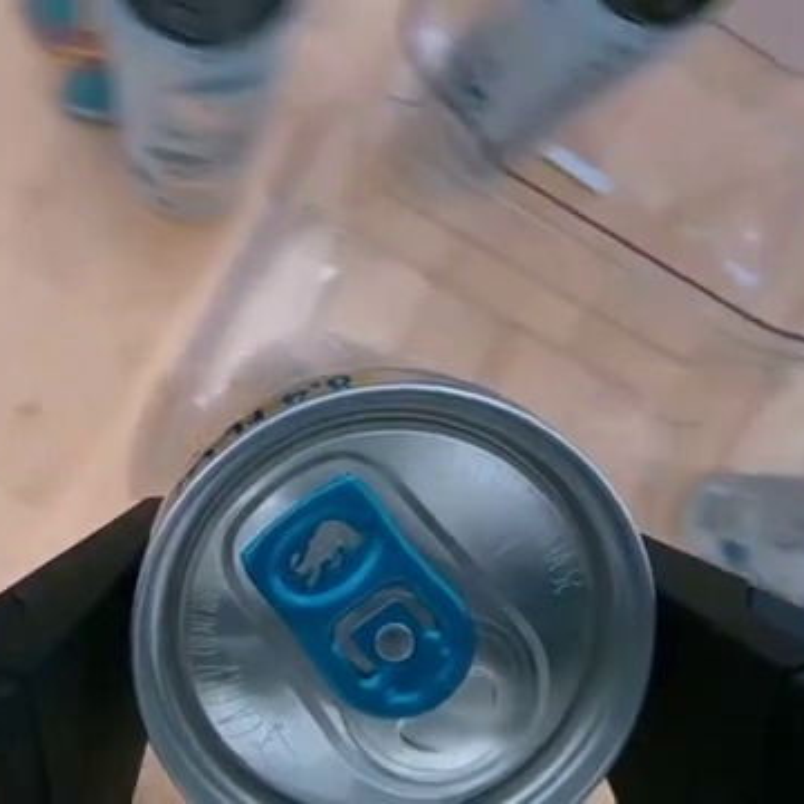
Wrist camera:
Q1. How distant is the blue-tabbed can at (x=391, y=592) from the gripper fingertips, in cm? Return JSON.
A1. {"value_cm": 3.1}

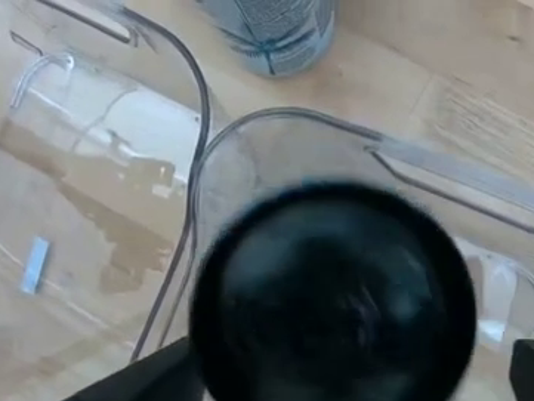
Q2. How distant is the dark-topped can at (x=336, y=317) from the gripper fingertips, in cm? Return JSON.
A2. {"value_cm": 1.6}

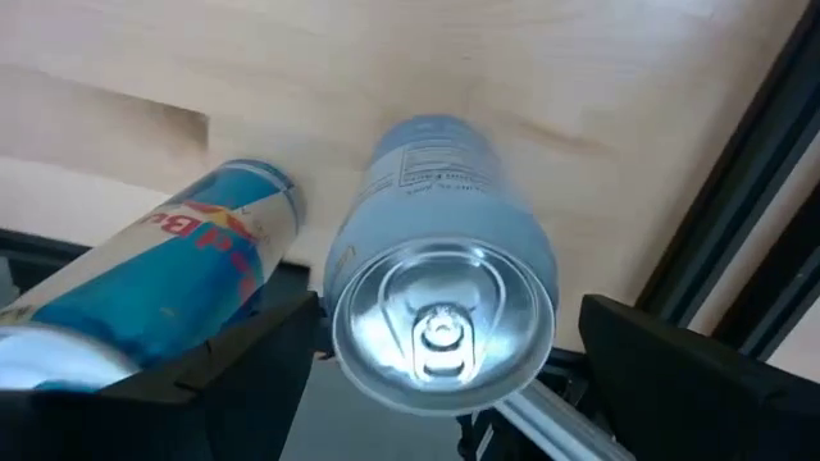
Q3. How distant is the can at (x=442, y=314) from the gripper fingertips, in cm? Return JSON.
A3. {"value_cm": 0.7}

